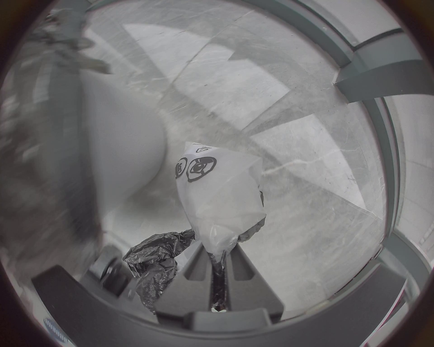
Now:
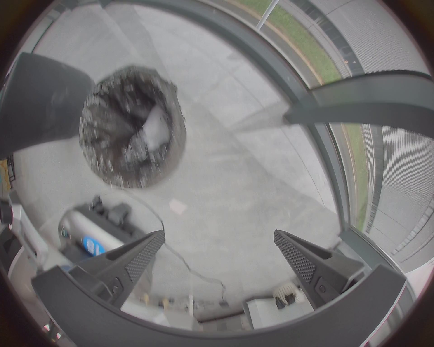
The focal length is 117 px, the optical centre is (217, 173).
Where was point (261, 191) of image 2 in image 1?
[315, 223]
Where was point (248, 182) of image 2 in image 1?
[296, 213]
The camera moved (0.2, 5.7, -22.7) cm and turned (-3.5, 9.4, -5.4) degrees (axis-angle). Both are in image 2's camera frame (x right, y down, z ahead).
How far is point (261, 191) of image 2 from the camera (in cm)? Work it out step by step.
In image 1: (315, 223)
Lens distortion: too large to triangulate
Depth by eye ≈ 51.6 cm
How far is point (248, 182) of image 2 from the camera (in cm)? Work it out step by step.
In image 1: (296, 213)
Lens distortion: too large to triangulate
Depth by eye ≈ 49.5 cm
